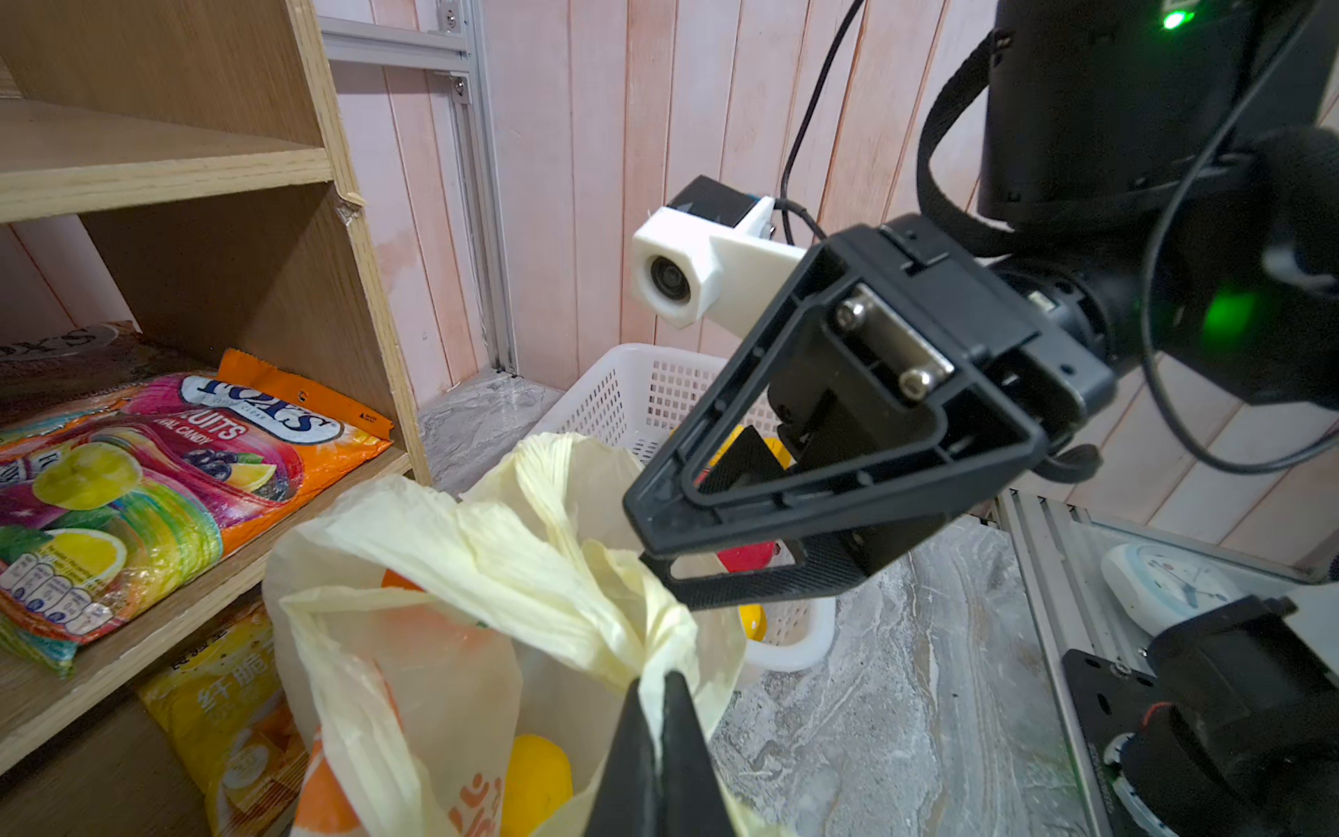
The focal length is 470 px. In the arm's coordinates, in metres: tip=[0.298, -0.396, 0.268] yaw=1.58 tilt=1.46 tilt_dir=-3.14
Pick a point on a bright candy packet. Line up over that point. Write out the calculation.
Bright candy packet: pixel (216, 702)
Where the gripper would land: (651, 703)
Gap right in the image: about -0.266 m
Gap up in the image: about 0.112 m
Image right, in the arm's axes = (cos(yaw), sin(yaw)) = (cos(1.58), sin(1.58)) = (-0.009, 1.000)
Image up, in the arm's axes = (-sin(yaw), cos(yaw)) = (-1.000, -0.009)
Move = gap right * image right + gap up * image up = -0.266 * (-0.009, 1.000) + 0.112 * (-1.000, -0.009) = (-0.110, -0.267) m
Target = tip + move = (0.298, -0.396) + (-0.110, -0.267) = (0.188, -0.663) m
Distance to move = sqrt((-0.110)^2 + (-0.267)^2) = 0.289 m
Lined up before the move (within 0.02 m)? 0.289 >= 0.02, so no
